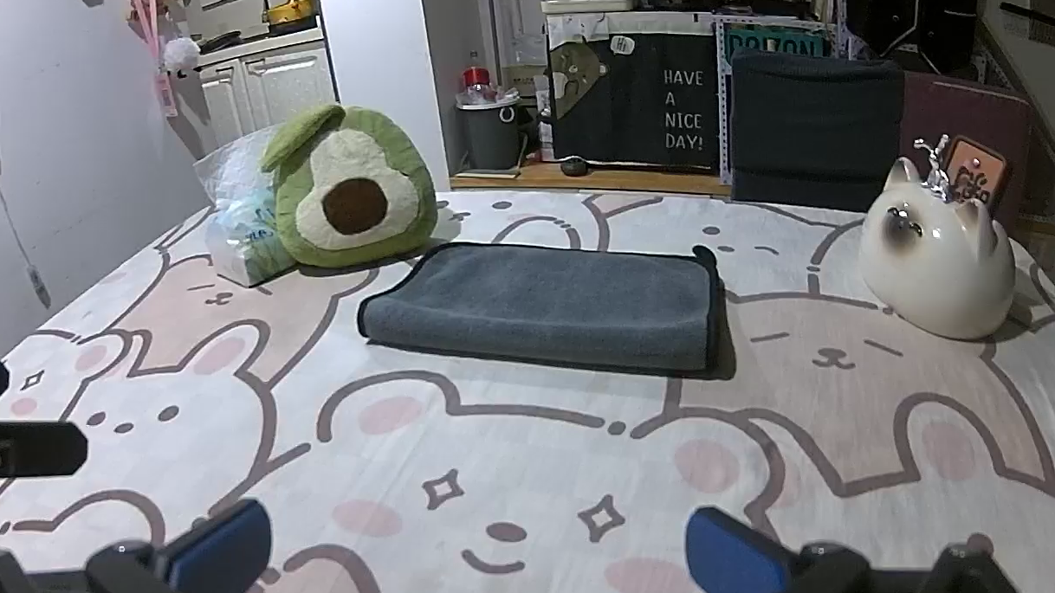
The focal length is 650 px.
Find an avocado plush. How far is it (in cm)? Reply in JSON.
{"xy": [352, 185], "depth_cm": 67.0}
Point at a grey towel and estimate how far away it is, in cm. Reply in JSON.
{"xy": [473, 299], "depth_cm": 58.8}
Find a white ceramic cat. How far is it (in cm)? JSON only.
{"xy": [935, 259], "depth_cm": 44.0}
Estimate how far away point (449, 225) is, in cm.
77.2
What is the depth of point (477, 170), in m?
2.506
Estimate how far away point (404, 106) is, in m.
2.364
